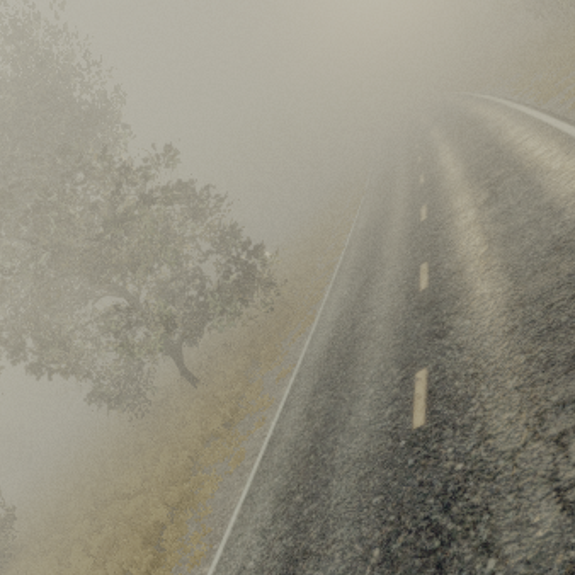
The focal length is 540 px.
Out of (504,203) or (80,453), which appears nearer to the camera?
(504,203)

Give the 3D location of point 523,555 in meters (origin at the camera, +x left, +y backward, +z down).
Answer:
(-1.83, -4.38, 2.13)

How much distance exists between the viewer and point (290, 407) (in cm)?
1147

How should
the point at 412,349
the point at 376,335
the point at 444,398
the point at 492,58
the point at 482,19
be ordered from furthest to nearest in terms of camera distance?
the point at 482,19
the point at 492,58
the point at 376,335
the point at 412,349
the point at 444,398

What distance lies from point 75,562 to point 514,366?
1139 cm

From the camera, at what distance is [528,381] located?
649 cm

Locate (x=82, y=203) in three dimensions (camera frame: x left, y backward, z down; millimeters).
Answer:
(6146, -16091, -2471)

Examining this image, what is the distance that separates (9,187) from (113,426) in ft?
56.1

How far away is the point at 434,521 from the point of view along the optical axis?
17.5 feet

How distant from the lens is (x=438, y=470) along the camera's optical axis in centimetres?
605

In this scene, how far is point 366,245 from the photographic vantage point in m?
20.2

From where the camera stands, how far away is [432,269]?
12.4 metres

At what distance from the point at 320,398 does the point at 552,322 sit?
439 centimetres

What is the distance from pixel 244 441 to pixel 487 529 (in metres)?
8.04

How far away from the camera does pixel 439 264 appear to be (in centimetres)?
1236

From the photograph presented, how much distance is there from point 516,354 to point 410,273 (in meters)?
6.26

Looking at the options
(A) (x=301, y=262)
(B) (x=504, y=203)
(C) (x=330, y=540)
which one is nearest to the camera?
(C) (x=330, y=540)

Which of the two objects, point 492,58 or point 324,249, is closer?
point 324,249

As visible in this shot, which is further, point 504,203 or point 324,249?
point 324,249

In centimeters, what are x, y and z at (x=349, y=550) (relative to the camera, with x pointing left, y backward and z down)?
(-68, -577, 288)

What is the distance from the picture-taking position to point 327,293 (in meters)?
18.7

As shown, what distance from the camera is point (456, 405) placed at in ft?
22.9
